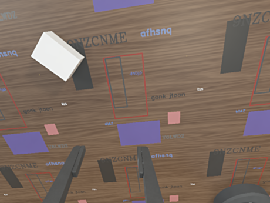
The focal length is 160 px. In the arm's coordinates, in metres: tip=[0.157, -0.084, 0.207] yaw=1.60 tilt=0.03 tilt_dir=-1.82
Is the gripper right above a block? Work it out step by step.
Block: pixel (57, 55)
Spot straight below the gripper: (122, 88)
Offset right in the image ≈ -0.066 m
Offset up in the image ≈ 0.041 m
Image right, in the arm's axes = (cos(yaw), sin(yaw)) = (cos(1.60), sin(1.60)) = (-0.029, 1.000)
Image up, in the arm's axes = (-sin(yaw), cos(yaw)) = (-1.000, -0.029)
Move = offset right × image right + offset up × image up = -0.066 × (-0.029, 1.000) + 0.041 × (-1.000, -0.029) = (-0.039, -0.067) m
Target = tip + move = (0.157, -0.084) + (-0.039, -0.067) = (0.118, -0.151) m
Length of the move = √((-0.039)² + (-0.067)²) = 0.078 m
Lined up (within 0.02 m)? 0.078 ≥ 0.02, so no
